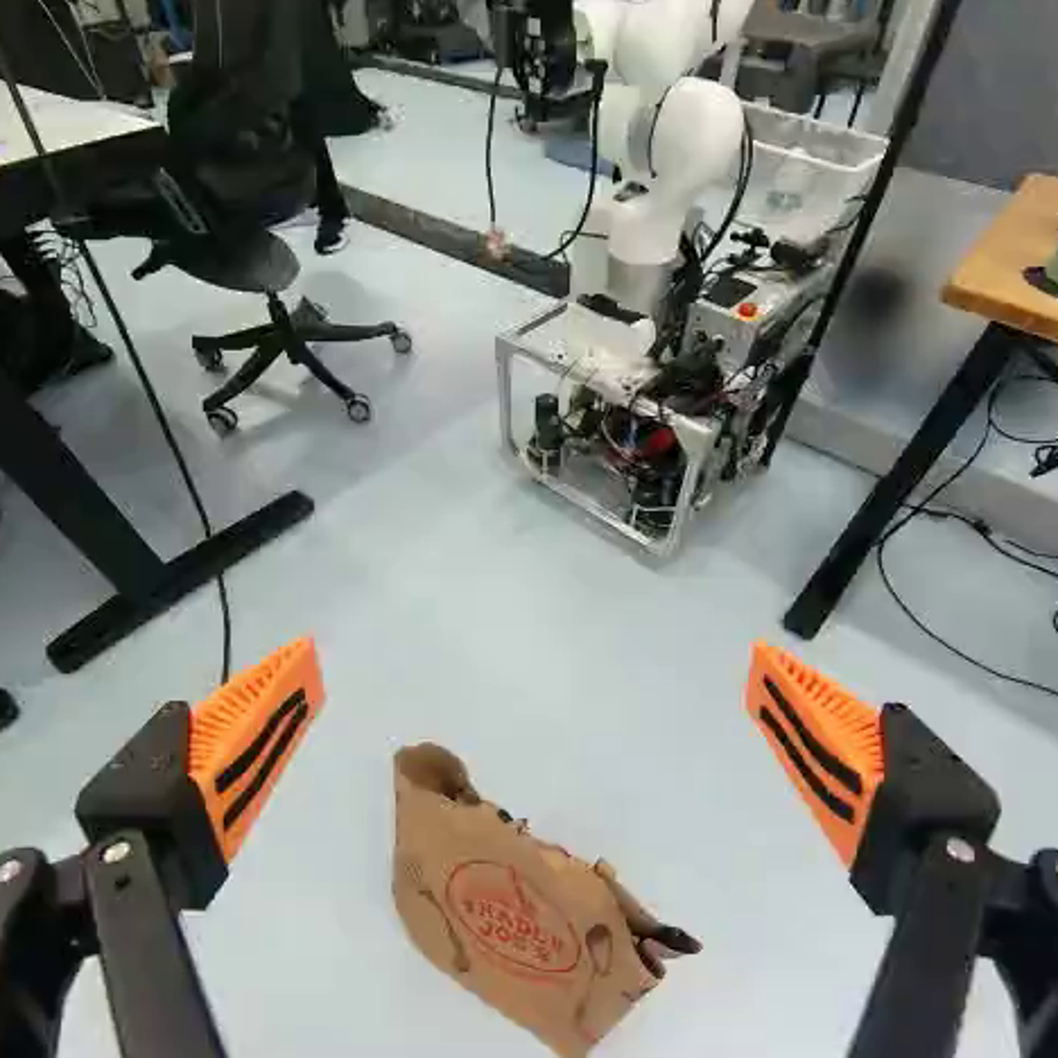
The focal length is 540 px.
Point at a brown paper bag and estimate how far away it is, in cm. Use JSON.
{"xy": [448, 848], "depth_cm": 64.4}
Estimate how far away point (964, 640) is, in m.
1.112
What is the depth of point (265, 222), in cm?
127.8
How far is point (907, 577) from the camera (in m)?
1.220
